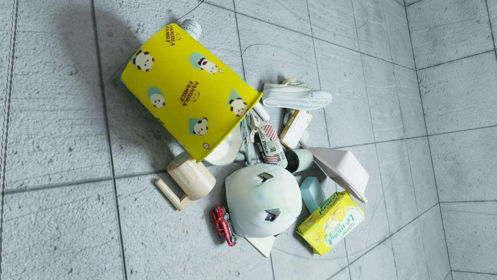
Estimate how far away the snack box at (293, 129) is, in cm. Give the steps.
Opposite edges: (306, 110), (285, 147)
Real span ~ 15.2 cm
Span in the image = sqrt((306 - 285)**2 + (147 - 110)**2) = 43 px
Focal length ~ 360 px
Distance from the camera = focal length * real span / span in the image = 360 * 15.2 / 43 = 127.3 cm
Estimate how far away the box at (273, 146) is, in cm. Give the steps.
Opposite edges: (265, 125), (284, 168)
Real span ~ 15.4 cm
Span in the image = sqrt((284 - 265)**2 + (168 - 125)**2) = 47 px
Distance from the camera = focal length * real span / span in the image = 360 * 15.4 / 47 = 118.0 cm
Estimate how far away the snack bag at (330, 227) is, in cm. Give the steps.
Opposite edges: (307, 243), (354, 201)
Real span ~ 22.7 cm
Span in the image = sqrt((354 - 307)**2 + (243 - 201)**2) = 63 px
Distance from the camera = focal length * real span / span in the image = 360 * 22.7 / 63 = 129.7 cm
